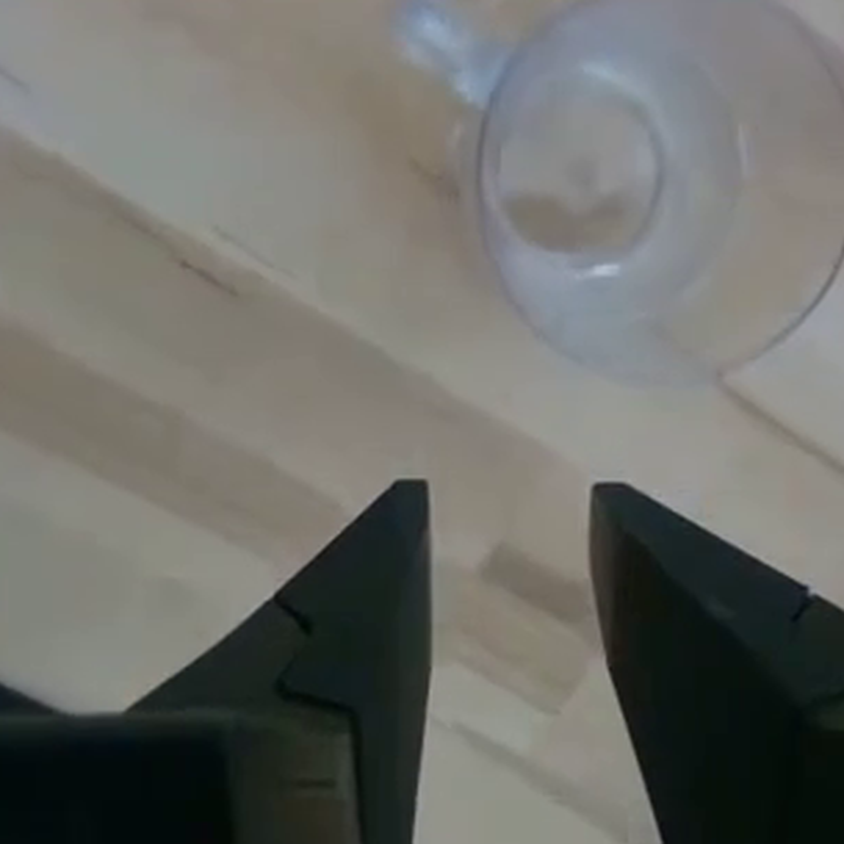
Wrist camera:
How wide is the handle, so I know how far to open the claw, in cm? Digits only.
1.7
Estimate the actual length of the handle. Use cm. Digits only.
3.2
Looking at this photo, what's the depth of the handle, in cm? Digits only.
23.0
